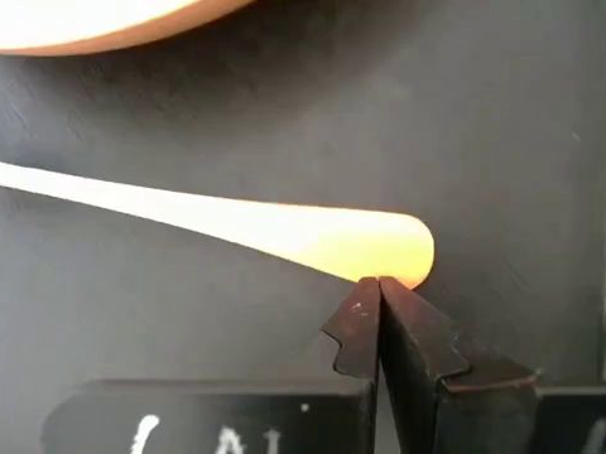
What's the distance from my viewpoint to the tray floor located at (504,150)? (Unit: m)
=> It's roughly 0.105 m from the lens.
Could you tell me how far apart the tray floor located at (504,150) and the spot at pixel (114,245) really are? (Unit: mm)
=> Just about 119 mm.
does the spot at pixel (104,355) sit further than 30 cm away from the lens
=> No.
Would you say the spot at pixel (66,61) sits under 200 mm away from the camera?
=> Yes.
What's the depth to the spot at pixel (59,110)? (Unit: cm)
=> Somewhere near 14.2 cm.
